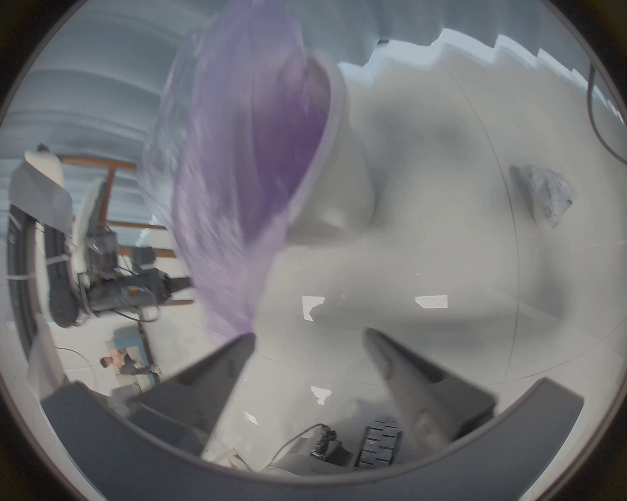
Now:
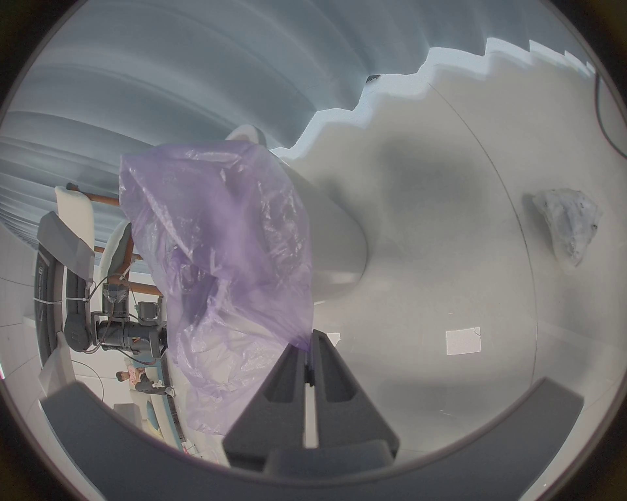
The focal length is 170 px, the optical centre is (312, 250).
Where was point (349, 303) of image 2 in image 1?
[354, 246]
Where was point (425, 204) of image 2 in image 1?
[426, 160]
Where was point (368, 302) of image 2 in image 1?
[372, 245]
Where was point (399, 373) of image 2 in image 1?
[402, 309]
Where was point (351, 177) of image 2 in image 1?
[355, 130]
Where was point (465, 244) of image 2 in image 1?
[458, 197]
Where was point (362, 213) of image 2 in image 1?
[367, 163]
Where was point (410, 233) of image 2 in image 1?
[412, 184]
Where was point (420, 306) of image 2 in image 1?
[420, 247]
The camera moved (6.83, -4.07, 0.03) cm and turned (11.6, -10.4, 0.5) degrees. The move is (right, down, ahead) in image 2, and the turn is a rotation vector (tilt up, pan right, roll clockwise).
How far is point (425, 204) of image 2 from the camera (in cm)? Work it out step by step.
Same point in image 1: (426, 160)
Lens distortion: too large to triangulate
Estimated depth ≈ 23.6 cm
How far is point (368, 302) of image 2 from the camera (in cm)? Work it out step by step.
Same point in image 1: (372, 245)
Lens distortion: small
Without the rotation = (372, 245) rotated by (-11.6, 10.4, -0.5) degrees = (411, 280)
Parallax in x = 411 - 368 = 43 px
Pixels from centre = 411 - 312 = 99 px
Depth = (focal length * move right - pixels from centre * move ahead) / parallax = (170 * 6.83 - 99 * 0.03) / 43 = (1161.1 - 2.97) / 43 = 1158.13 / 43 = 26.9 cm
